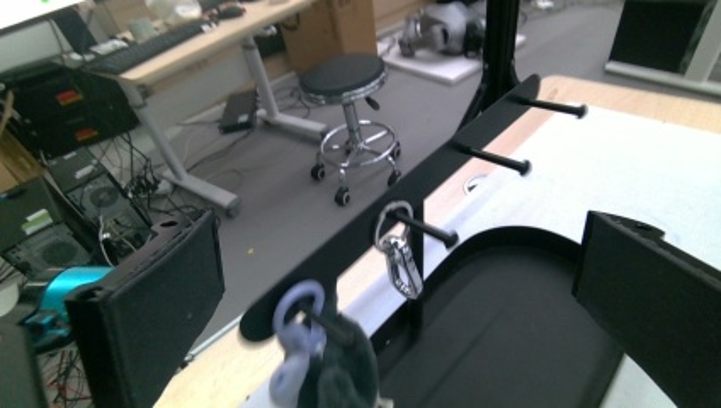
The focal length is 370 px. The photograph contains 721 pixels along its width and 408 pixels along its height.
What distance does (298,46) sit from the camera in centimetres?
222.4

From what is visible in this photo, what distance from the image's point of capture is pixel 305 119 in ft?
6.62

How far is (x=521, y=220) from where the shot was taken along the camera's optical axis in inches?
16.19

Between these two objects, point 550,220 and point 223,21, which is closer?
point 550,220

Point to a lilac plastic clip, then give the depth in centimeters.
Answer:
(300, 339), 16.8 centimeters

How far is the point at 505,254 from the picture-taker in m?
0.38

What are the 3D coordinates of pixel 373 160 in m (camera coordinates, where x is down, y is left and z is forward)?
(-0.171, -0.049, 1.463)

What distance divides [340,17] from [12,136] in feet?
6.00

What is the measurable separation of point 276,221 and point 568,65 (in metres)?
1.82

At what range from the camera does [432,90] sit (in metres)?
2.03

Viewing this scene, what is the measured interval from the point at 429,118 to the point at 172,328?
185.6 cm

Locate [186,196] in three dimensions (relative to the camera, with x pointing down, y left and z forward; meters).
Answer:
(-0.034, 0.773, 1.630)

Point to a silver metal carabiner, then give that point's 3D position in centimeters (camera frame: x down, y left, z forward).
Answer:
(400,255), at (2.9, -2.2, 20.8)

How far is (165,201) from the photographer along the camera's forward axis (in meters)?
1.63

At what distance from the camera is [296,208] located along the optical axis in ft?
4.89

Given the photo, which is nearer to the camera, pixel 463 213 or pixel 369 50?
pixel 463 213

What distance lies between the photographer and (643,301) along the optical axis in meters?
0.07
